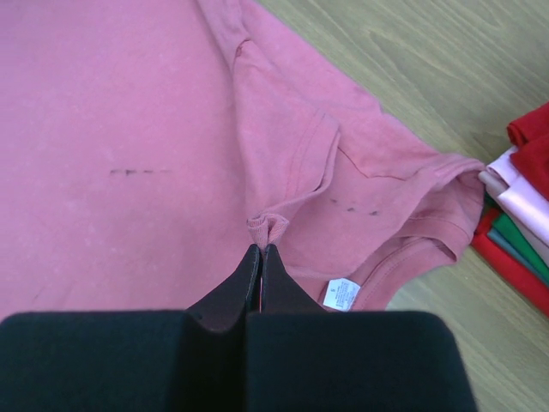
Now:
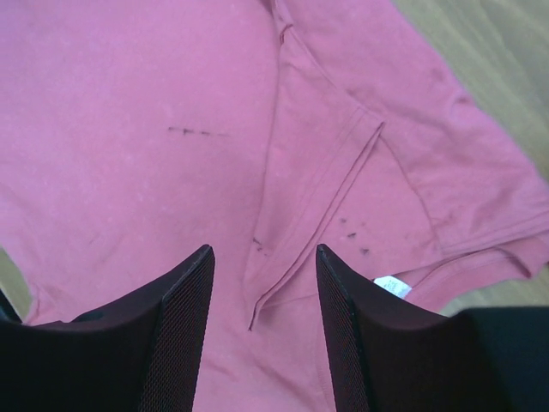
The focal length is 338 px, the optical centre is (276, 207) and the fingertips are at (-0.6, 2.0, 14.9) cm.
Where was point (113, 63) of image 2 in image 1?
[47, 116]
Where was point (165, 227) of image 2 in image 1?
[117, 268]
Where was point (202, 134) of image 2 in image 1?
[145, 172]
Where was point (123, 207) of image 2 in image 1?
[69, 255]
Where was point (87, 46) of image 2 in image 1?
[17, 103]
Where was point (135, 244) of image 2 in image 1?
[87, 290]
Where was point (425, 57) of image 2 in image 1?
[344, 79]
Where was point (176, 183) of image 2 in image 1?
[123, 223]
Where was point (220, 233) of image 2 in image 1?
[175, 265]
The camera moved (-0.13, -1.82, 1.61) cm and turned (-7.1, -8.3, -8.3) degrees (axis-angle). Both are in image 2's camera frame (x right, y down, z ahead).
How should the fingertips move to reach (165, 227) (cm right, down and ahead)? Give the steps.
Match in image 1: (117, 268)
Lens distortion: small
Without the rotation = (117, 268) rotated by (7.1, 8.3, 8.3) degrees = (171, 205)
Disparity in y = 205 - 227 = -22 px
Pixels from centre = 205 - 207 = -2 px
Depth = (focal length · move down - pixels from centre · move ahead) / disparity = (338 · (-1.82) - (-2) · 1.61) / (-22) = (-615.16 - (-3.22)) / (-22) = -611.94 / (-22) = 27.8 cm
Right of the camera = (x - centre x) · depth / focal length = (165 - 276) · 27.8 / 338 = -9.1 cm
Down from the camera = (y - centre y) · depth / focal length = (227 - 207) · 27.8 / 338 = 1.6 cm
From the fingertips = (right, down, depth) - fingertips = (-9.1, 1.6, 27.8) - (-0.6, 2.0, 14.9) = (-8.5, -0.4, 12.9) cm
Would the fingertips close on that exact spot? no
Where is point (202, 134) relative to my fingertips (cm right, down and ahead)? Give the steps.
Match in image 1: (145, 172)
Lens distortion: small
Without the rotation = (145, 172) rotated by (7.1, 8.3, 8.3) degrees = (205, 117)
Disparity in y = 117 - 134 = -17 px
Pixels from centre = 117 - 207 = -90 px
Depth = (focal length · move down - pixels from centre · move ahead) / disparity = (338 · (-1.82) - (-90) · 1.61) / (-17) = (-615.16 - (-144.9)) / (-17) = -470.26 / (-17) = 27.7 cm
Right of the camera = (x - centre x) · depth / focal length = (202 - 276) · 27.7 / 338 = -6.1 cm
Down from the camera = (y - centre y) · depth / focal length = (134 - 207) · 27.7 / 338 = -6.0 cm
From the fingertips = (right, down, depth) - fingertips = (-6.1, -6.0, 27.7) - (-0.6, 2.0, 14.9) = (-5.5, -8.0, 12.8) cm
Would the fingertips close on that exact spot? no
